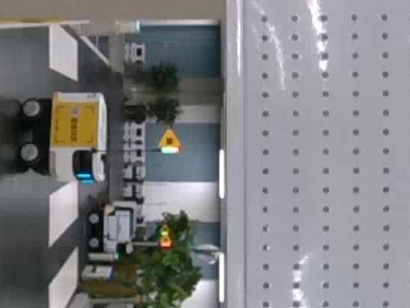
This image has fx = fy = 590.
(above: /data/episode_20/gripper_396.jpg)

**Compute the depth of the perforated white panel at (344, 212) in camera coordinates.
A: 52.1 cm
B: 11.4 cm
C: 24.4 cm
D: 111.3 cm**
A

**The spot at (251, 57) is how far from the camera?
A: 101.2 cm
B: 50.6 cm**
B

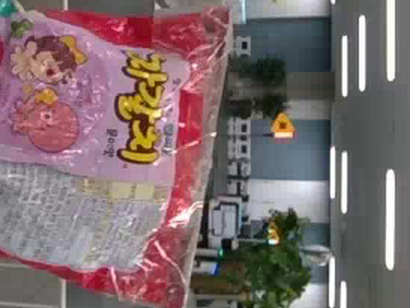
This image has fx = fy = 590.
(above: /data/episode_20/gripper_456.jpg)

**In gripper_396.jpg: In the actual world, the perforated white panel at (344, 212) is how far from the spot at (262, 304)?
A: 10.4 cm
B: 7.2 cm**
A

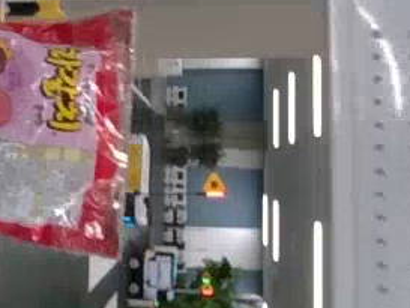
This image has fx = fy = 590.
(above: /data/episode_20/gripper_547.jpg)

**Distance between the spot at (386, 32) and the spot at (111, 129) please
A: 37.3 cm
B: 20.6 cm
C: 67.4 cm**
B

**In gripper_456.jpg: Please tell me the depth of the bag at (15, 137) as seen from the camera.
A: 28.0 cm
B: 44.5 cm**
A

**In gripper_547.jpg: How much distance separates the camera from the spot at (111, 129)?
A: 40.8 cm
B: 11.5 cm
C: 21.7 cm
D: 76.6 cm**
A

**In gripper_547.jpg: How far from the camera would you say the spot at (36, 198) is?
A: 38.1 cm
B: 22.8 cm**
A

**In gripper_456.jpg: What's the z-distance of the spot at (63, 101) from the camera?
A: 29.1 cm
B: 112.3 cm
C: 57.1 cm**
A

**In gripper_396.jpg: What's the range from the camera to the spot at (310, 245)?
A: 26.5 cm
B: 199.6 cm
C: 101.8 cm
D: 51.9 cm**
D

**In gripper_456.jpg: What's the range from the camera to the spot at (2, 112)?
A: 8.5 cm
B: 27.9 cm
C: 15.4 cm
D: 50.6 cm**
B

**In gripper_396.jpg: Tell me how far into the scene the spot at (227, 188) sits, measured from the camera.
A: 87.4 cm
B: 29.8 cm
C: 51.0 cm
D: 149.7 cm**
C

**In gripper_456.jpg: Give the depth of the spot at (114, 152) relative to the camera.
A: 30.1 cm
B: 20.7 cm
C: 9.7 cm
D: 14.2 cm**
A

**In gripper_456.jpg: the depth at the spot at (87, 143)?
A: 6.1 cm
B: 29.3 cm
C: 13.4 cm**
B

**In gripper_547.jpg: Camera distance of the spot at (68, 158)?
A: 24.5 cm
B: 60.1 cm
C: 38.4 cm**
C

